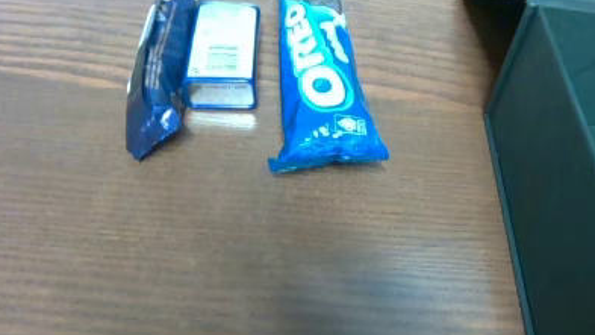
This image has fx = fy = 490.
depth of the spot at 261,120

approx. 0.296 m

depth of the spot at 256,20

approx. 0.321 m

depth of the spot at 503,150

approx. 0.266 m

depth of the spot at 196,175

approx. 0.268 m

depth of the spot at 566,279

approx. 0.180 m

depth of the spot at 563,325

approx. 0.178 m

